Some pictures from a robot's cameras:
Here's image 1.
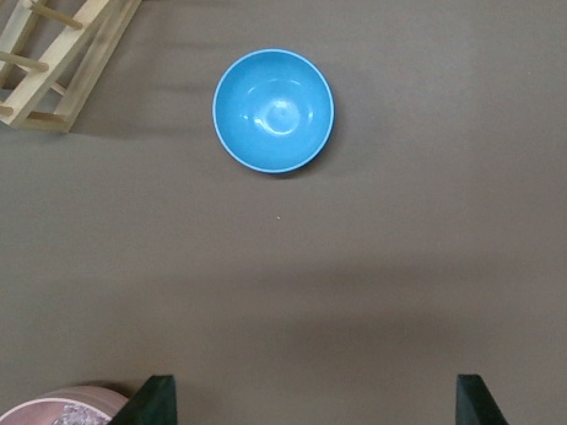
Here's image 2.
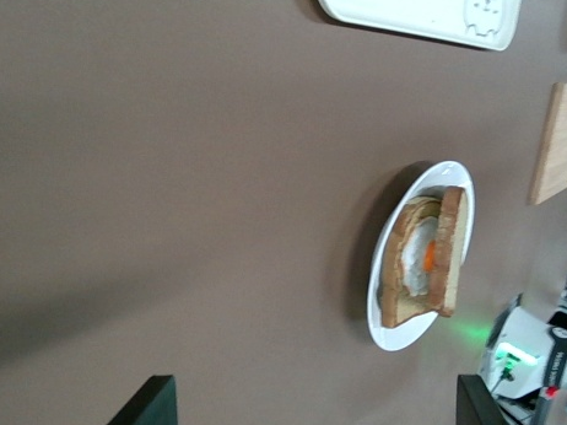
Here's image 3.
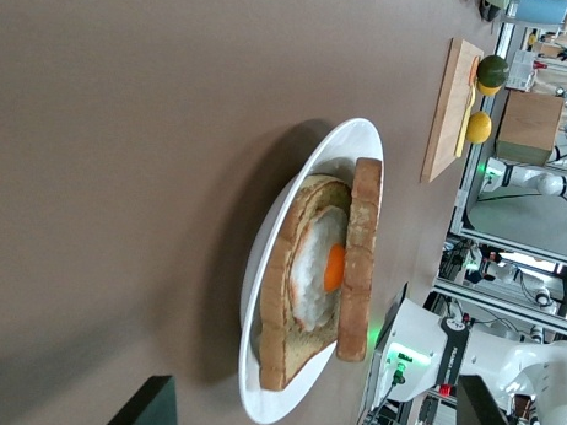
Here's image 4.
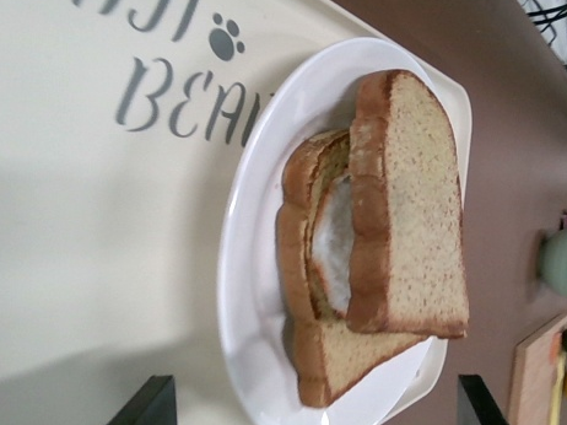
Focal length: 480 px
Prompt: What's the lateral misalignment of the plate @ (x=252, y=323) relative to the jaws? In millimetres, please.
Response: Left 33 mm

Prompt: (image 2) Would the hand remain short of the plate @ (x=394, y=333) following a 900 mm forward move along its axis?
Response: No

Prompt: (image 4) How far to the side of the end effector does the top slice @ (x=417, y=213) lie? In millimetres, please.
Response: Right 47 mm

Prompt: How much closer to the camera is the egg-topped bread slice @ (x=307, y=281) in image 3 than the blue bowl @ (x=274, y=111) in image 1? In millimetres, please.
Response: 249 mm

